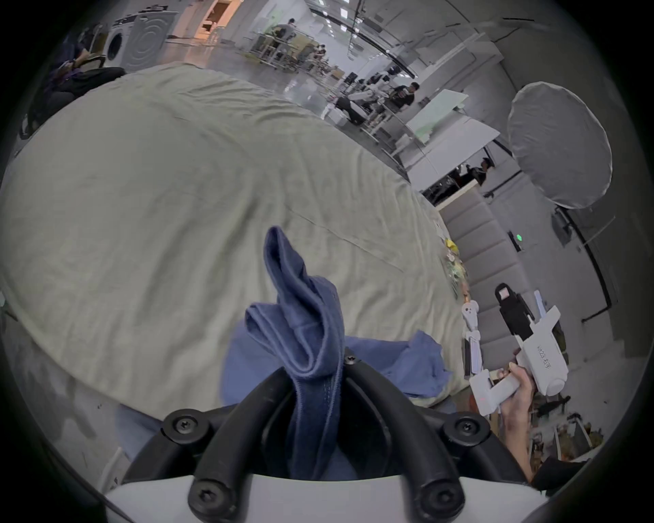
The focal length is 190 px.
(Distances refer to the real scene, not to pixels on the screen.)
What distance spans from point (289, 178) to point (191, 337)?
373 mm

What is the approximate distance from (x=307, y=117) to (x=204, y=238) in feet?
2.502

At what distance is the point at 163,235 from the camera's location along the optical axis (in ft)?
0.671

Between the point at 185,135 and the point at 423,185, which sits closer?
the point at 185,135

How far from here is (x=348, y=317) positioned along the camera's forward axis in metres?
0.337

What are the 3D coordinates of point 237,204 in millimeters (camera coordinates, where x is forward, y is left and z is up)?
(303, 155, 100)

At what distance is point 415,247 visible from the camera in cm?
67.0

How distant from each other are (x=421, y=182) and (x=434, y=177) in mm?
265

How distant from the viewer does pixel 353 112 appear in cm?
299.4

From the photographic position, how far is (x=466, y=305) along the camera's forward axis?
2.341 feet

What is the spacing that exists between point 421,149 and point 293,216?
3972 mm

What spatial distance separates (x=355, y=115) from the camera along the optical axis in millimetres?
3045

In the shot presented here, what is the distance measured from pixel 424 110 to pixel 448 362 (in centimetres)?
481.0

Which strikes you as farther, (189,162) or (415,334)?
(415,334)

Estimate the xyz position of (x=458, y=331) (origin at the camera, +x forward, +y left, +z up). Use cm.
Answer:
(61.9, -51.6, -27.1)

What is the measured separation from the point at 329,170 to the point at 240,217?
361 mm

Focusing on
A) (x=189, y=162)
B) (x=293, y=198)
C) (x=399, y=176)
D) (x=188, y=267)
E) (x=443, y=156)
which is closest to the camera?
(x=188, y=267)

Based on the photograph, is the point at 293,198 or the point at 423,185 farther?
the point at 423,185

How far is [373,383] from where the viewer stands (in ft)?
0.228

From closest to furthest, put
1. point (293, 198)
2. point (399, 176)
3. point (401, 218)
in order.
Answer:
point (293, 198)
point (401, 218)
point (399, 176)

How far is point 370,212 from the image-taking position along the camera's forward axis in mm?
569

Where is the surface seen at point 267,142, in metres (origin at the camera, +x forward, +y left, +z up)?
(0.438, 0.159, 0.319)

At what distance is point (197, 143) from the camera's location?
0.988 ft
